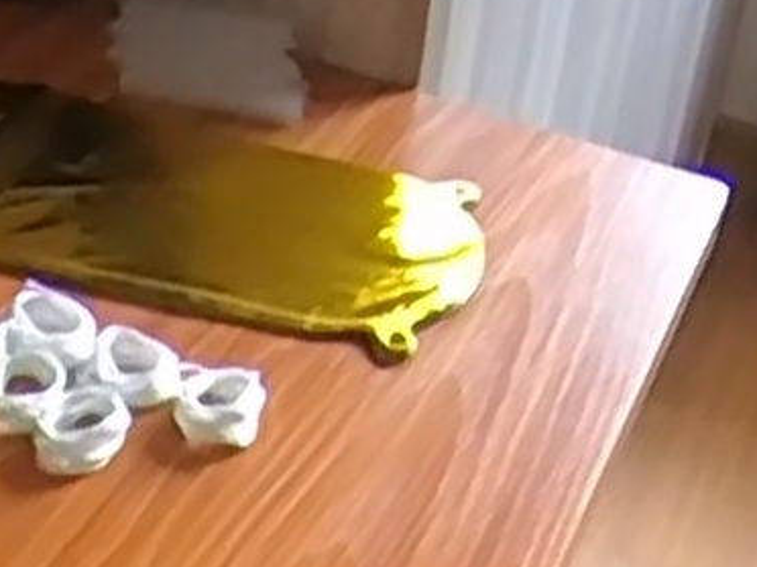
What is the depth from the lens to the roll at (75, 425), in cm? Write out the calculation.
Edges: (34, 429), (129, 429)
Physical size parallel to the image plane: about 3.0 cm
Size in pixels = 129 - 34 = 95 px
Focal length: about 1620 px
Distance = focal length * physical size / size in pixels = 1620 * 3.0 / 95 = 51.2 cm
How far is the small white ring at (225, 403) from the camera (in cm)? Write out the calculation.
Edges: (171, 408), (265, 408)
Physical size parallel to the image plane: about 3.0 cm
Size in pixels = 265 - 171 = 94 px
Distance = focal length * physical size / size in pixels = 1620 * 3.0 / 94 = 51.7 cm
